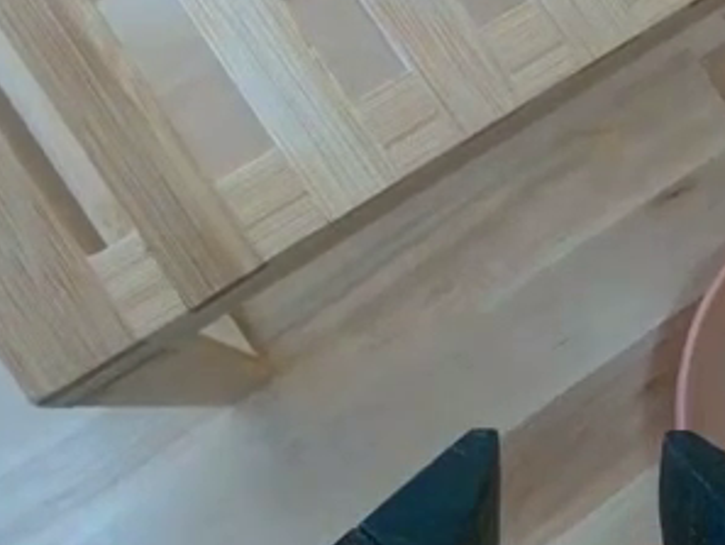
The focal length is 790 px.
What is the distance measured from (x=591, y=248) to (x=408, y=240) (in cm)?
7.3

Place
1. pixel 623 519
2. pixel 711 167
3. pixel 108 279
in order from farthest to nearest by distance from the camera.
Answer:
pixel 711 167 → pixel 623 519 → pixel 108 279

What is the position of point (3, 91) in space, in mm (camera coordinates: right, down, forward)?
(-58, -29, 146)

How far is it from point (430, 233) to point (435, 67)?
17.0 cm

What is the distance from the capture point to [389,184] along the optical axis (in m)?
0.141

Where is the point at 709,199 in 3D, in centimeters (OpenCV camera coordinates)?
(14.3, -3.1, 31.1)

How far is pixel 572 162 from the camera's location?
1.034 ft

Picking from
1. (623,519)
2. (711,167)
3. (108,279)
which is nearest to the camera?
(108,279)

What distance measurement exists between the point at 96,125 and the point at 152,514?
19.2 centimetres

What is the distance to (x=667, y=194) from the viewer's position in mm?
312

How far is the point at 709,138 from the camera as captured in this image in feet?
1.034

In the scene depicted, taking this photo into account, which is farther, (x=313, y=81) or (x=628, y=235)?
(x=628, y=235)

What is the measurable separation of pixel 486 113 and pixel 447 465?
0.241 feet

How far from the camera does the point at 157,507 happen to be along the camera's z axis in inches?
11.71

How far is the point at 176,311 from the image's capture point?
0.452ft

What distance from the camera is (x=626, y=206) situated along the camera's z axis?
311 mm

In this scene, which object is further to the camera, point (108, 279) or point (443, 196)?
point (443, 196)

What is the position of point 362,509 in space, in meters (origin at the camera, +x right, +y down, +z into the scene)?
(0.000, 0.088, 0.294)

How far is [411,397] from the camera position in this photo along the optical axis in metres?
0.301

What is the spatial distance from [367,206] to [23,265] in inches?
2.20

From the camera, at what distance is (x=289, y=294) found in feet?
1.016

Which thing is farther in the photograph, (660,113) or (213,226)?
(660,113)

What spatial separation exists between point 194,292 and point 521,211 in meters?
0.198
